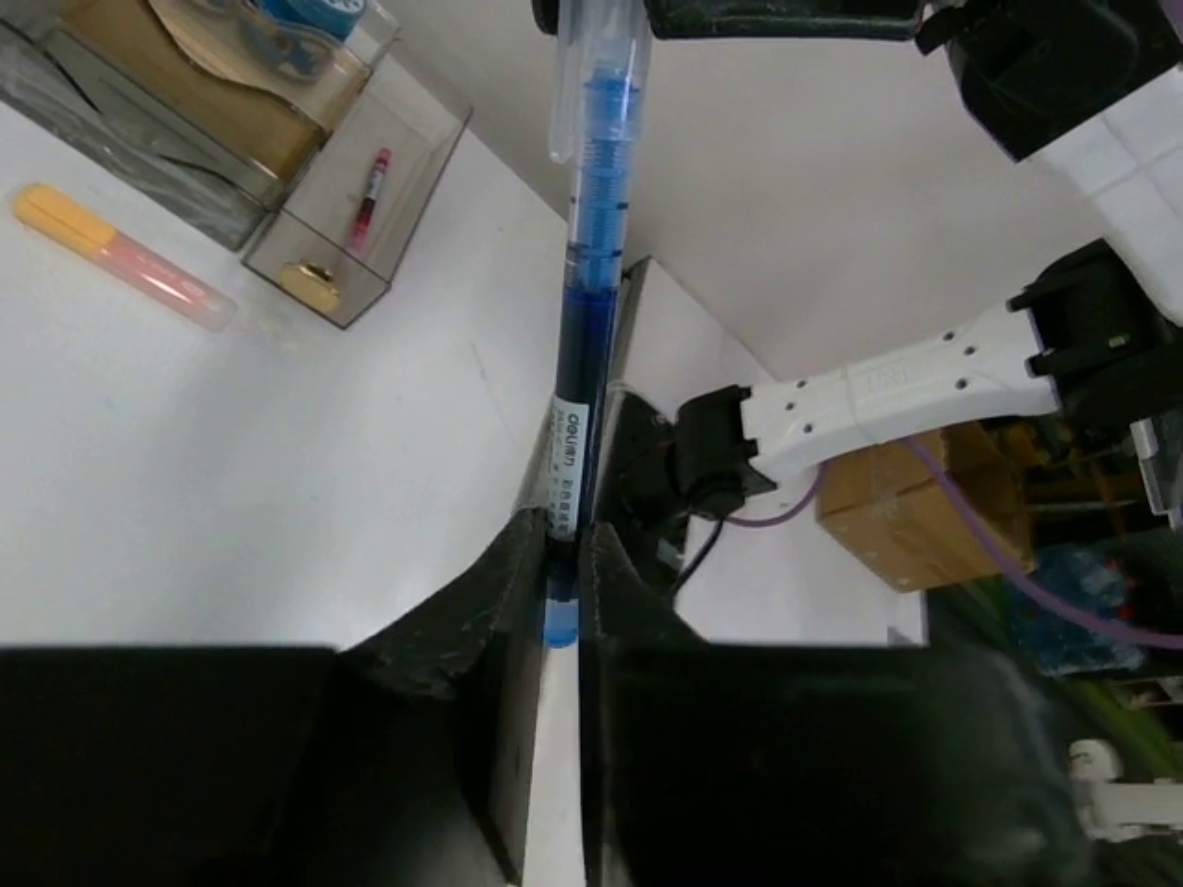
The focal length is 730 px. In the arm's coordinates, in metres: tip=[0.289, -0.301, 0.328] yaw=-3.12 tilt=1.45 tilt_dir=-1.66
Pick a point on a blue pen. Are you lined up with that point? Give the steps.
Blue pen: pixel (596, 276)
Where the gripper would land, going straight down: (158, 717)
Gap right in the image ≈ -0.026 m (measured in the arm's xy plane; from this camera angle, the point appears right of the landing spot)
Gap up in the image ≈ 0.026 m
Image right, in the arm's axes = (cos(yaw), sin(yaw)) = (cos(-3.12), sin(-3.12)) = (-1.000, -0.022)
Image up, in the arm's axes = (-sin(yaw), cos(yaw)) = (0.022, -1.000)
Move = gap right × image right + gap up × image up = -0.026 × (-1.000, -0.022) + 0.026 × (0.022, -1.000) = (0.027, -0.025) m
New position = tip + move = (0.289, -0.301) + (0.027, -0.025) = (0.316, -0.326) m
Distance to move = √(0.027² + (-0.025)²) = 0.037 m
Lined up (within 0.02 m)? 0.037 ≥ 0.02, so no
